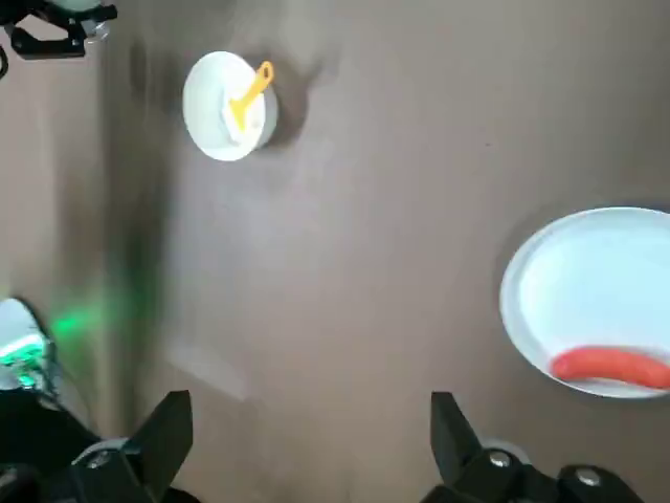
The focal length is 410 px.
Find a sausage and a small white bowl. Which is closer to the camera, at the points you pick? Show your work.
Sausage: at (589, 362), depth ≈ 37.7 cm
Small white bowl: at (222, 75), depth ≈ 47.5 cm
Depths: 37.7 < 47.5
Closer to the camera: sausage
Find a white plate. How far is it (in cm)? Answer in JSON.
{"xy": [587, 283], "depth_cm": 38.1}
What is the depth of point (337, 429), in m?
0.58
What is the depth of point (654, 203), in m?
0.34
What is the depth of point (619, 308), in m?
0.38
